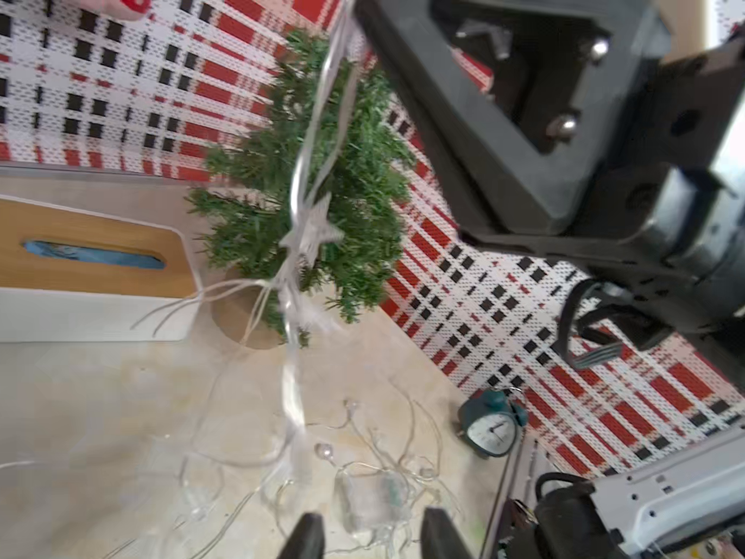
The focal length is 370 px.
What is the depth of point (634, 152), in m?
0.104
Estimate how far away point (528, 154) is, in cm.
10.3
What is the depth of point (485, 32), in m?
0.108
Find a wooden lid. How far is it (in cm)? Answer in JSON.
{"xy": [14, 223], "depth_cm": 33.6}
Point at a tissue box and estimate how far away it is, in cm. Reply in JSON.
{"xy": [69, 272], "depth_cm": 33.3}
